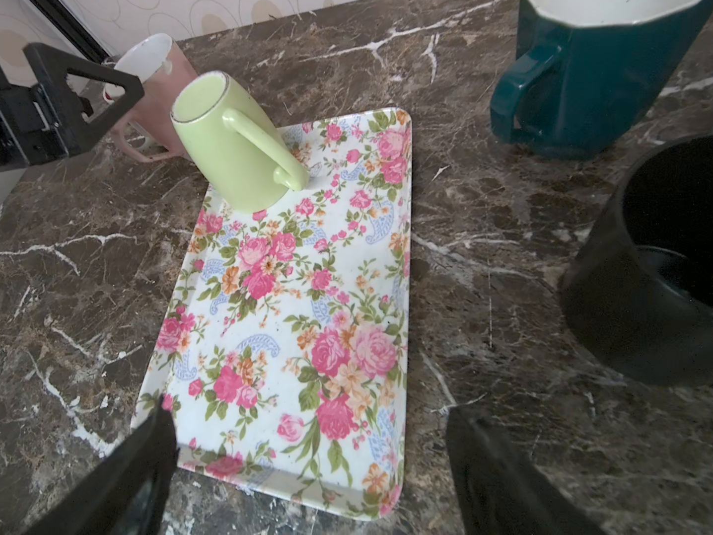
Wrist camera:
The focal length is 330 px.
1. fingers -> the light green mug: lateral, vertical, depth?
7.1 cm left / 3.9 cm up / 20.9 cm forward
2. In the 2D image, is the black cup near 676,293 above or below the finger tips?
Above
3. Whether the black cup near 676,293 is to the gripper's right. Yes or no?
Yes
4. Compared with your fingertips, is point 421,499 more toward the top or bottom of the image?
Bottom
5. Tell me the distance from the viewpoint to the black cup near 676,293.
About 11.6 cm
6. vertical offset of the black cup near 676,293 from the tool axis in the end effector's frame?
1.9 cm up
